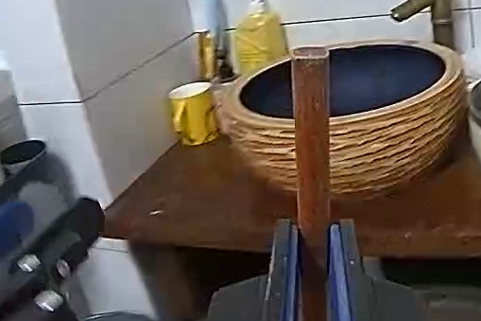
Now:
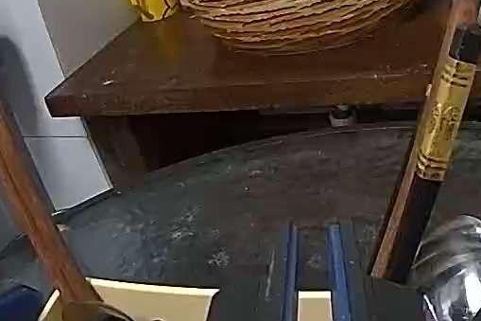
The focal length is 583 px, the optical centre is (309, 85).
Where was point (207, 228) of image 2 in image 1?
out of view
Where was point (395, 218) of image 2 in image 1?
out of view
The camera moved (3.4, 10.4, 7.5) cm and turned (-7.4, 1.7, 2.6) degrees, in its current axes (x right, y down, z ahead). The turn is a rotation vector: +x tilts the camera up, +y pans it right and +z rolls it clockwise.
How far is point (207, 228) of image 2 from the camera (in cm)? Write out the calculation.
Match in image 1: out of view, so can't triangulate
Depth by eye ~ 49.1 cm
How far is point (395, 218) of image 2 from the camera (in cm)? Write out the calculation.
Match in image 1: out of view, so can't triangulate
Depth by eye ~ 16.7 cm
